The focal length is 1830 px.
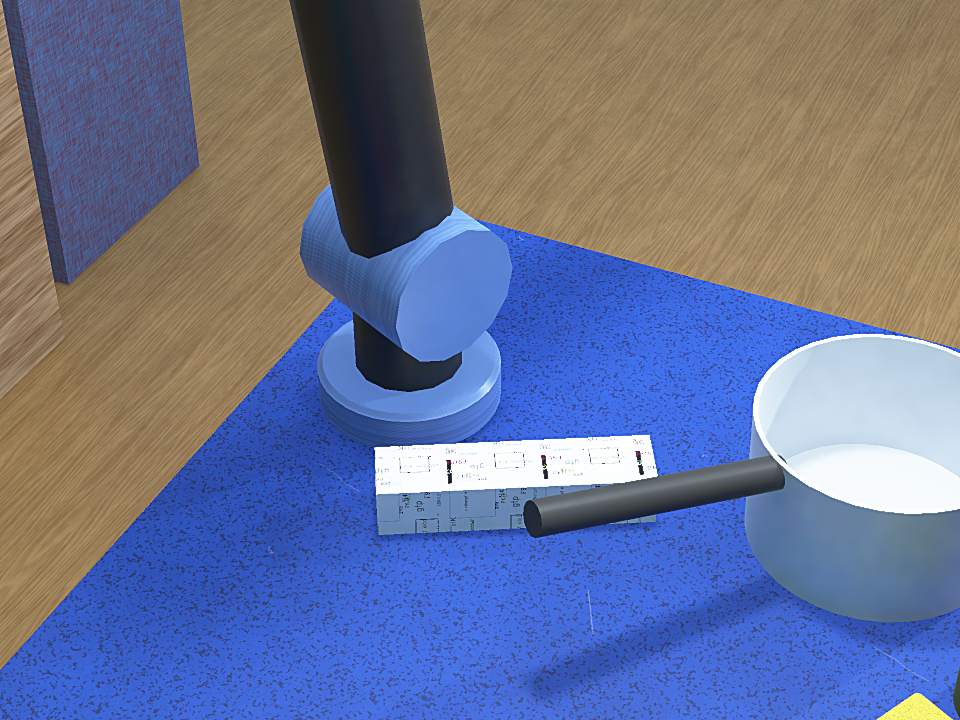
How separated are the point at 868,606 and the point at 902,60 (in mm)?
2045

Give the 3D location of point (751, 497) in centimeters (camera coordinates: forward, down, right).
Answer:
(116.3, 8.7, 17.2)

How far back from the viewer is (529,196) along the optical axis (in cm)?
270.5

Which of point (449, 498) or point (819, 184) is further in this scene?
point (819, 184)

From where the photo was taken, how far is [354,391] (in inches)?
49.28

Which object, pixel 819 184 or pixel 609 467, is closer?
pixel 609 467

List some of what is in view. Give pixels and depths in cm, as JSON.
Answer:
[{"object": "box", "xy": [497, 479], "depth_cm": 117.8}]

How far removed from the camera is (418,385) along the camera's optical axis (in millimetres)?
1249

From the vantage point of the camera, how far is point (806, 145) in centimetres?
281.0

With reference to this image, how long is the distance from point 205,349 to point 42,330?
0.694 feet

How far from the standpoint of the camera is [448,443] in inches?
49.35

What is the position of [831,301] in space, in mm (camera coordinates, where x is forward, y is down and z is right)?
(2501, -80, 480)

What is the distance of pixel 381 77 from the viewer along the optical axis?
1081 mm

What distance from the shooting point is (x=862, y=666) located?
1.103 meters

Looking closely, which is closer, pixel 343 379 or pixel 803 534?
pixel 803 534

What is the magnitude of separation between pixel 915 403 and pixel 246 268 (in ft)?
4.886

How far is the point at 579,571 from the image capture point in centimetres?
116.6

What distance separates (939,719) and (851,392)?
0.263m
